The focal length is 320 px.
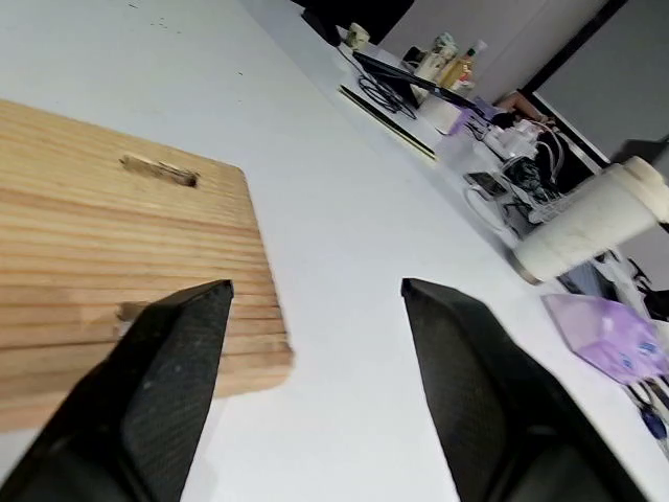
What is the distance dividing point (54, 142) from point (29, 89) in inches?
2.35

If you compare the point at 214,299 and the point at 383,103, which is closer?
the point at 214,299

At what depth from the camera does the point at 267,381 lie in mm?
136

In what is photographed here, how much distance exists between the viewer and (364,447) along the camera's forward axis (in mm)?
152

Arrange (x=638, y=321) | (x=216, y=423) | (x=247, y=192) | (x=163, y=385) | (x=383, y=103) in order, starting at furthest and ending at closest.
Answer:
(x=383, y=103) > (x=638, y=321) > (x=247, y=192) > (x=216, y=423) > (x=163, y=385)

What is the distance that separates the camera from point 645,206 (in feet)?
1.111

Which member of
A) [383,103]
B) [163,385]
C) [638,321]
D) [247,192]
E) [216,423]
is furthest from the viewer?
[383,103]

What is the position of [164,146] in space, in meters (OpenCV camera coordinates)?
(-0.092, -0.067, 0.176)

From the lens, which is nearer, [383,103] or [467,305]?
[467,305]

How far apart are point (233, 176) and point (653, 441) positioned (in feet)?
1.735

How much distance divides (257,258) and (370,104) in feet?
1.499

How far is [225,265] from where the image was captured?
15.3 cm

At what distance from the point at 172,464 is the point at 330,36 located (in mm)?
781

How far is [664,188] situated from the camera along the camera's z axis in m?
0.331

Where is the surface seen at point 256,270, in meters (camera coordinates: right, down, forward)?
(-0.038, 0.001, 0.161)

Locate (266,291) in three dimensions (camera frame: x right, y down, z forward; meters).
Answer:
(-0.032, 0.011, 0.157)

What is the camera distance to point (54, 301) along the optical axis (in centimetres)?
10.7

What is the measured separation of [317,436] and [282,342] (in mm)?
44

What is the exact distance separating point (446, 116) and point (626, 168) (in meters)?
0.409

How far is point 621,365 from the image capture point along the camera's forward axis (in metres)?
0.363

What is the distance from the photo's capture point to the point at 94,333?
0.109m

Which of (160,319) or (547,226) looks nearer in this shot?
(160,319)

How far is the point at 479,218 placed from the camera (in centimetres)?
48.1
